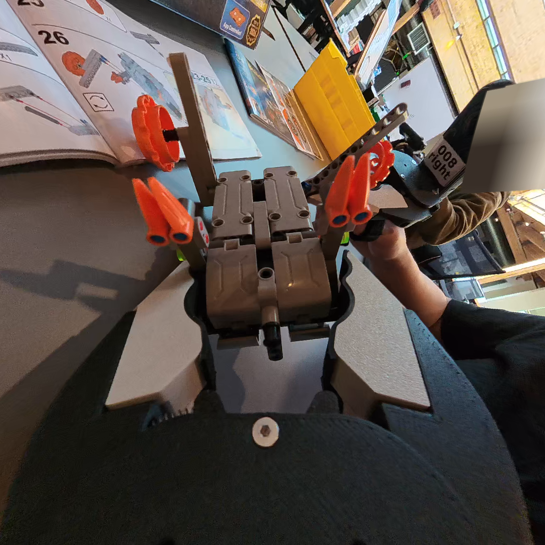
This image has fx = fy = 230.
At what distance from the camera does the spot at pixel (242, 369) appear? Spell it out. Sixteen centimetres
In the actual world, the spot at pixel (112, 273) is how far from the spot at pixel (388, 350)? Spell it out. Thirteen centimetres
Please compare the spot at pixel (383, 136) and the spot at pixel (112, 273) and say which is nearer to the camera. The spot at pixel (112, 273)
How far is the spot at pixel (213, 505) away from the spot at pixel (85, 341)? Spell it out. Nine centimetres
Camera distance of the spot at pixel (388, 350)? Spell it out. Seven centimetres
